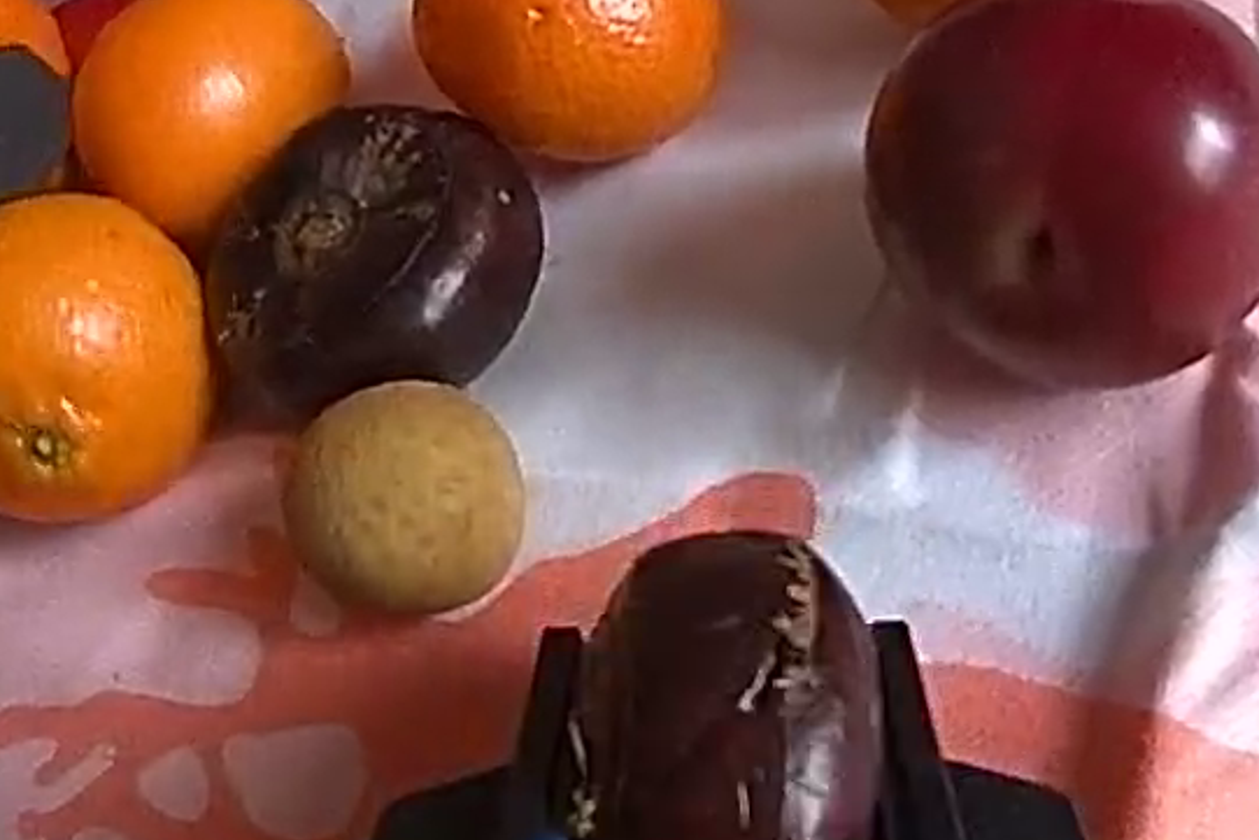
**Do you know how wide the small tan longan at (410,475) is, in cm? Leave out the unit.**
2.5

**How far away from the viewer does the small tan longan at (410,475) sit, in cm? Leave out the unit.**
13.8

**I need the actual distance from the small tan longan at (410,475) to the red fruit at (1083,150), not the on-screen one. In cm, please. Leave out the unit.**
7.1

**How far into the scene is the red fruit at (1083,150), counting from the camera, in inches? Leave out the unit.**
4.7

